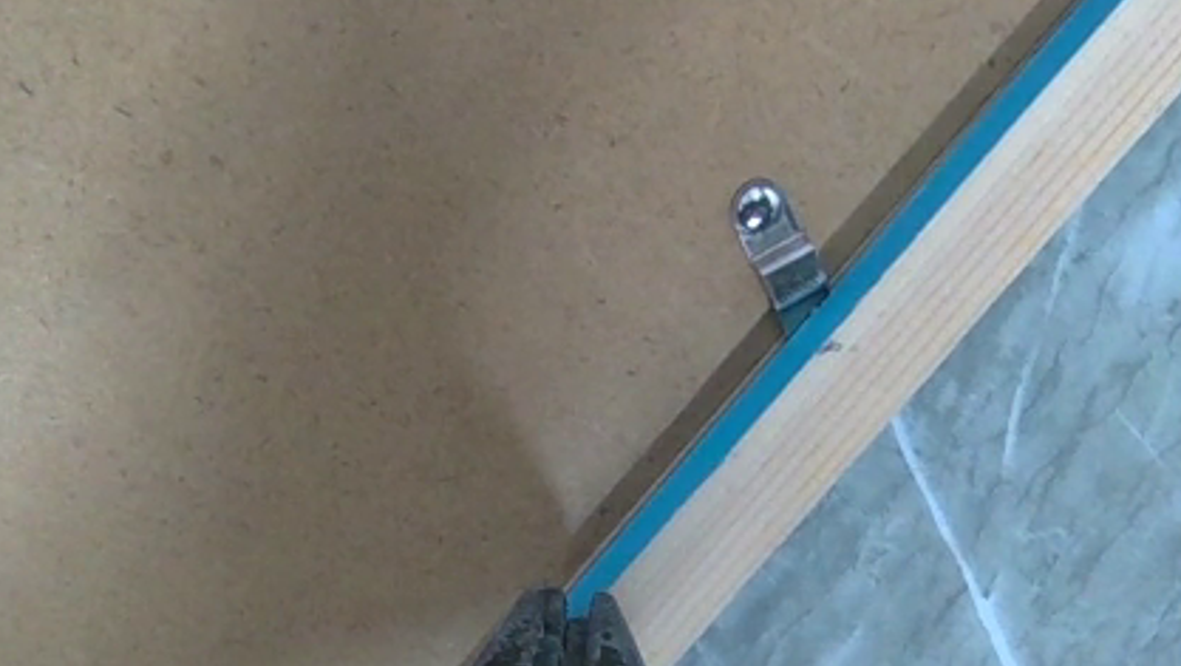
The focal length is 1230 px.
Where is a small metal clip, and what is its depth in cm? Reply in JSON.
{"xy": [783, 256], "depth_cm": 15.3}
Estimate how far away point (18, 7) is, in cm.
12.5
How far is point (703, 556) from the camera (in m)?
0.154
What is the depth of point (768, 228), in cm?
15.2
